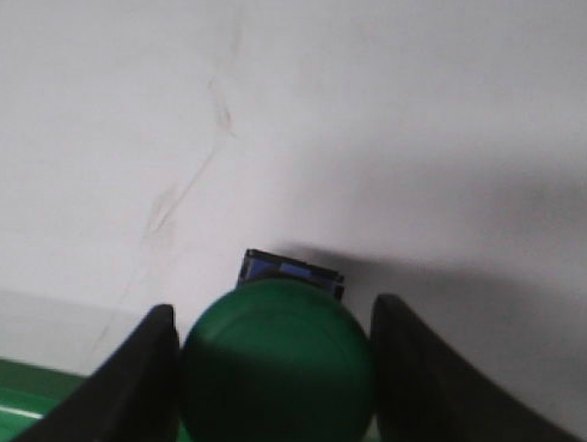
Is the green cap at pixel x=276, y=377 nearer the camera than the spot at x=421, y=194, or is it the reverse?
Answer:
the green cap at pixel x=276, y=377
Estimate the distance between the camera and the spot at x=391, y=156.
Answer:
about 8.0 inches
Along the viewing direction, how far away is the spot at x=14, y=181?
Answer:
about 8.5 inches
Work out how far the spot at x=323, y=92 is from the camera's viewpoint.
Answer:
about 8.1 inches
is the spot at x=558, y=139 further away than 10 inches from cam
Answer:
no
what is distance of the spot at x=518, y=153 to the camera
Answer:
about 7.9 inches
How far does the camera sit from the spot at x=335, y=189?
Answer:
about 8.1 inches
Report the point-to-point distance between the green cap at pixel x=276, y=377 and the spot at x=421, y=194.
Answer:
about 4.5 inches
